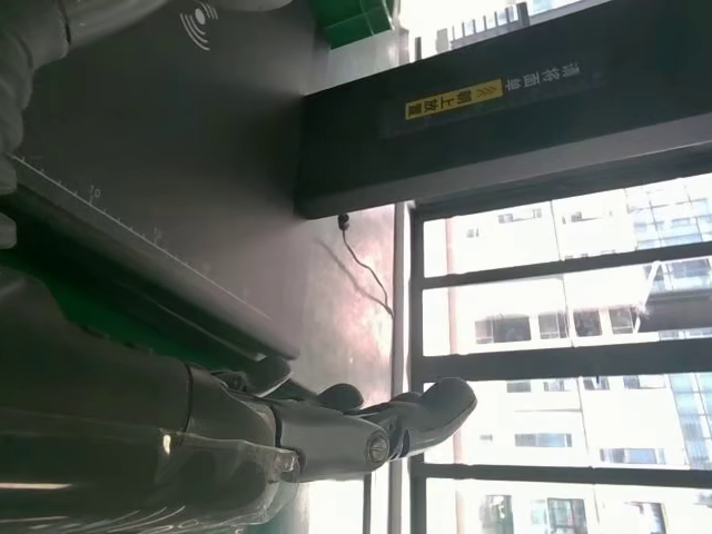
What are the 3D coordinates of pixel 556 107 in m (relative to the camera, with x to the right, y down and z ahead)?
(0.162, -0.129, 0.390)

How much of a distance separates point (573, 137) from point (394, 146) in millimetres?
153

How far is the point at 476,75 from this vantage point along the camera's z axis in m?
0.437

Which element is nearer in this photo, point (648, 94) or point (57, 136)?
point (57, 136)

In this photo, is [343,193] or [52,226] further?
[343,193]

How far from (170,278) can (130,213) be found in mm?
47

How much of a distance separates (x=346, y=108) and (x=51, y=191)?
33.0 cm

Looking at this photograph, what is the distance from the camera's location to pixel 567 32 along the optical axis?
0.409 m

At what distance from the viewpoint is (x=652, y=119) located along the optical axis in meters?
0.354

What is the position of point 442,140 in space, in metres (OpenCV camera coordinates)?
(0.076, -0.112, 0.430)

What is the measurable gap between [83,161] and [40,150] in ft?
0.081

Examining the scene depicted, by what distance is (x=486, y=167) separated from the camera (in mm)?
409

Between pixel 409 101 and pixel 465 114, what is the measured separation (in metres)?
0.061

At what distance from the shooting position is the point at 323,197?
18.61 inches

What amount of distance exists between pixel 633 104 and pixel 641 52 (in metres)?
0.046

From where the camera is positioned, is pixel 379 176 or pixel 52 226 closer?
pixel 52 226

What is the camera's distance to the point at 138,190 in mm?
283

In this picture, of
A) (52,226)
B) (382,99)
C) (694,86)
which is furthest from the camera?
(382,99)

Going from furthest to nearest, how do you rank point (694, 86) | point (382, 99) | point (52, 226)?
point (382, 99) → point (694, 86) → point (52, 226)

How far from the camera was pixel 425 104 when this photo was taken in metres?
0.452

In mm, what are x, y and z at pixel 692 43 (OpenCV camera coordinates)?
(248, -165, 359)

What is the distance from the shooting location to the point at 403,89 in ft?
1.545

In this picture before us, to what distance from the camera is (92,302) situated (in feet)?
0.932
